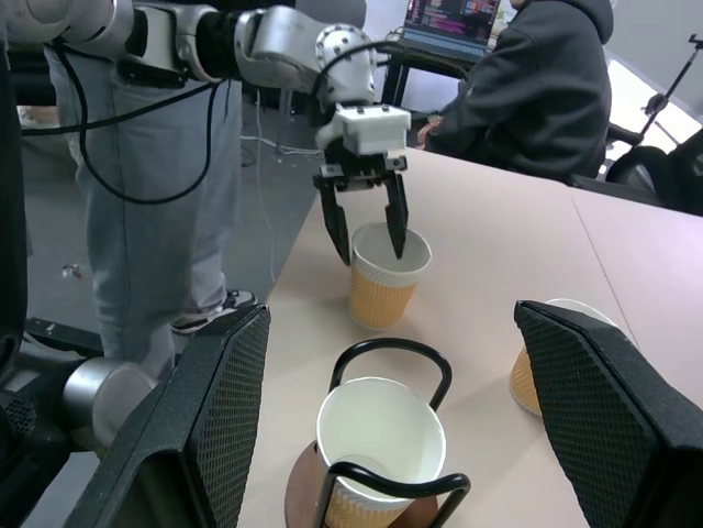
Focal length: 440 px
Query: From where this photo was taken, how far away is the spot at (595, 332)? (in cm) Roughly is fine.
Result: 8 cm.
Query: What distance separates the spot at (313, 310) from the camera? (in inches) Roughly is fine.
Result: 17 in.
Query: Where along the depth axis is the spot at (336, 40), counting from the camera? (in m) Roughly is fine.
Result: 0.37 m.
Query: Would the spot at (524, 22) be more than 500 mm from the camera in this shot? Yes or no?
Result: Yes.
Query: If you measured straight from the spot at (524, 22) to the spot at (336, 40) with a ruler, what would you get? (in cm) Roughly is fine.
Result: 88 cm.
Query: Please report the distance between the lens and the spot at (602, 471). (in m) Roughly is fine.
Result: 0.07 m.
